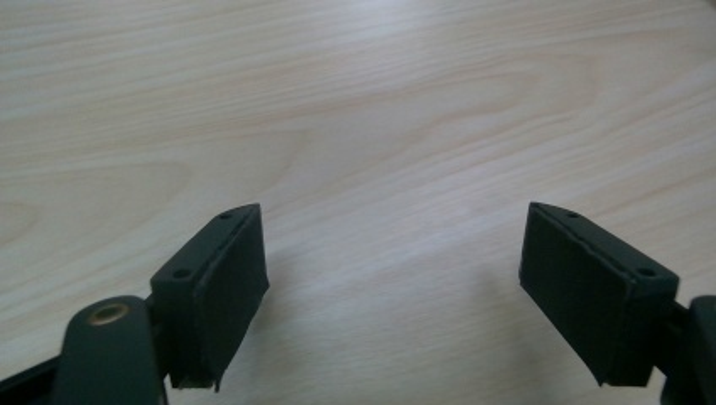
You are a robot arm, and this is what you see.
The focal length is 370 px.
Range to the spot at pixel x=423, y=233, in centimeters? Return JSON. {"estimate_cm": 12.3}
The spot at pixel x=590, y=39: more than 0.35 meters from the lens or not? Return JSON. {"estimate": false}
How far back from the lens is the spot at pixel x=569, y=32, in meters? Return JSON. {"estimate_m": 0.164}
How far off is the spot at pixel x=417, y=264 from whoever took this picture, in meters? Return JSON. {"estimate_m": 0.119}
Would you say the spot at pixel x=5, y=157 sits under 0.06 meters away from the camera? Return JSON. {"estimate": false}
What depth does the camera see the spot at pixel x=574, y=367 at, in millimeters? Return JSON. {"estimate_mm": 108}
